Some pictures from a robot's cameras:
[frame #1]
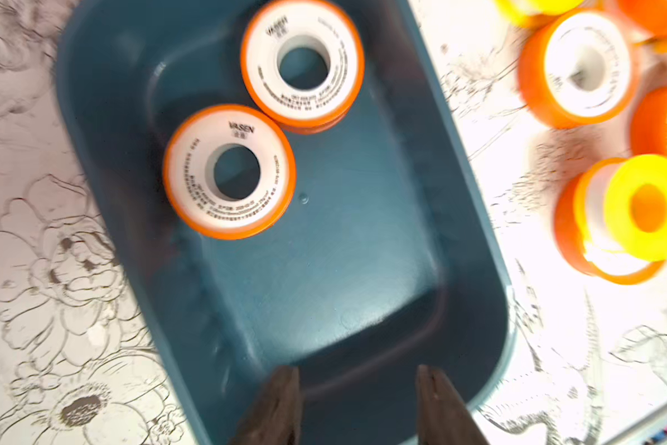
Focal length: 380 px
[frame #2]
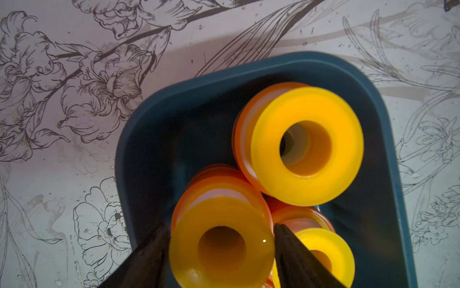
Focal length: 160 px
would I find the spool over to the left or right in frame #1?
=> left
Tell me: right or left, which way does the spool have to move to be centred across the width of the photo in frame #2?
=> left
